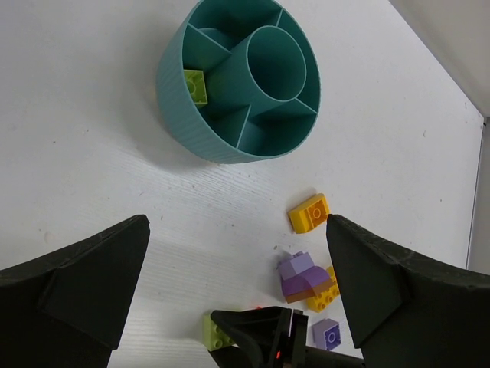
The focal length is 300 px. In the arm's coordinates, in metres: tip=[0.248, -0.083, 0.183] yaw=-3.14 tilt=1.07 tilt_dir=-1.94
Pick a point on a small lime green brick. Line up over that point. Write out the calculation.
Small lime green brick: at (194, 77)
Spot straight below the gripper: (144, 216)
Gap right in the image ≈ 0.029 m
Gap up in the image ≈ 0.128 m
Image right, in the arm's axes = (cos(yaw), sin(yaw)) = (cos(-3.14), sin(-3.14)) = (-1.000, -0.002)
Image up, in the arm's axes = (-sin(yaw), cos(yaw)) = (0.002, -1.000)
Move = gap right × image right + gap up × image up = 0.029 × (-1.000, -0.002) + 0.128 × (0.002, -1.000) = (-0.029, -0.128) m
New position = tip + move = (0.248, -0.083) + (-0.029, -0.128) = (0.219, -0.211) m
Distance to move = √((-0.029)² + (-0.128)²) = 0.131 m
Lined up to begin with (within 0.02 m)? 0.131 ≥ 0.02, so no
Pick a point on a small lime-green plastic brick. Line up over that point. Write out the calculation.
Small lime-green plastic brick: at (215, 339)
Spot straight below the gripper: (144, 216)
Gap right in the image ≈ 0.072 m
Gap up in the image ≈ -0.130 m
Image right, in the arm's axes = (cos(yaw), sin(yaw)) = (cos(-3.14), sin(-3.14)) = (-1.000, -0.002)
Image up, in the arm's axes = (-sin(yaw), cos(yaw)) = (0.002, -1.000)
Move = gap right × image right + gap up × image up = 0.072 × (-1.000, -0.002) + (-0.130) × (0.002, -1.000) = (-0.072, 0.130) m
New position = tip + move = (0.248, -0.083) + (-0.072, 0.130) = (0.176, 0.047) m
Distance to move = √((-0.072)² + 0.130²) = 0.149 m
Lined up to begin with (within 0.02 m)? 0.149 ≥ 0.02, so no
